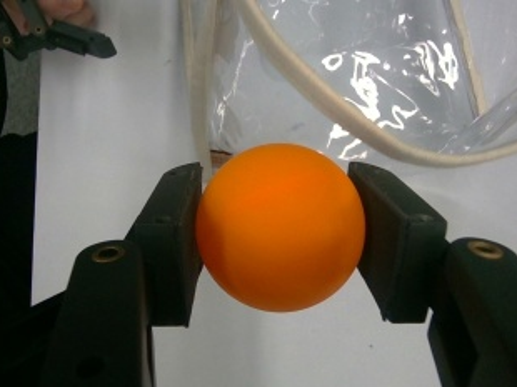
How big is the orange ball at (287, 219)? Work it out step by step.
Real size ≈ 4.4 cm
Edges: (221, 286), (339, 168)
Size in the image = √((339 − 221)² + (286 − 168)²) = 167 px
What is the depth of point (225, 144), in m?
0.329
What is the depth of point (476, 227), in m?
0.293
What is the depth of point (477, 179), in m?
0.299
